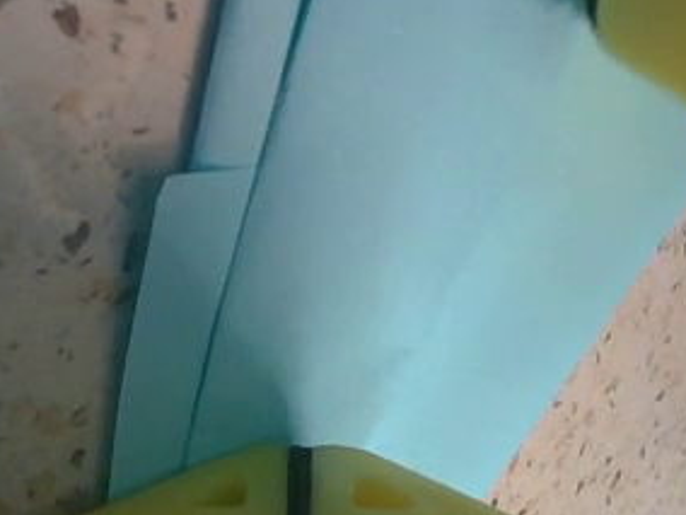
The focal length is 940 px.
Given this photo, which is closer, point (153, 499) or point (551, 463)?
point (153, 499)

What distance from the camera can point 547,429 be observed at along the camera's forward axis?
0.453 feet

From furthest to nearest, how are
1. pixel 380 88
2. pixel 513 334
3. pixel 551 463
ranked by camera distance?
pixel 551 463 > pixel 513 334 > pixel 380 88

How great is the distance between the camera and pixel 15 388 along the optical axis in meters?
0.071

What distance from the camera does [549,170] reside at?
0.108 metres

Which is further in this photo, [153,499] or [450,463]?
[450,463]

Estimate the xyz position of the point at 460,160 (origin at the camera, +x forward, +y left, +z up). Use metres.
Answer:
(0.096, -0.012, 0.010)

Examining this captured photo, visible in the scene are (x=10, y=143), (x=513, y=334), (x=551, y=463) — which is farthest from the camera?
(x=551, y=463)

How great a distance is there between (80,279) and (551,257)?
0.064 meters

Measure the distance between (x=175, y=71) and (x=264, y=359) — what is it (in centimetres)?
2.9

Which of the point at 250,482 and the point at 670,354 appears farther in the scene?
the point at 670,354

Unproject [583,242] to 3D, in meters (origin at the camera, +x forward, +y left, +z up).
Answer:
(0.122, -0.030, 0.002)

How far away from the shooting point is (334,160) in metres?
0.084

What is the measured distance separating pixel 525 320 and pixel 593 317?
0.019m

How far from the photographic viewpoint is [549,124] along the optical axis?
4.12 inches

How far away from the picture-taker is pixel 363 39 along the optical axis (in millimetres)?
81

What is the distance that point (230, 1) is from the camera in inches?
2.85

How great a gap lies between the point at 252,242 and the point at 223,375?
13 mm

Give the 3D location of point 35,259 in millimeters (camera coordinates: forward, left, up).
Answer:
(68, 23, 0)

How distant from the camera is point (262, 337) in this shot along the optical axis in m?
0.086

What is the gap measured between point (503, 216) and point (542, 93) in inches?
0.56

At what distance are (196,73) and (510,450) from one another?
3.03 inches

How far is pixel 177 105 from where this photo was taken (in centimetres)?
7.3
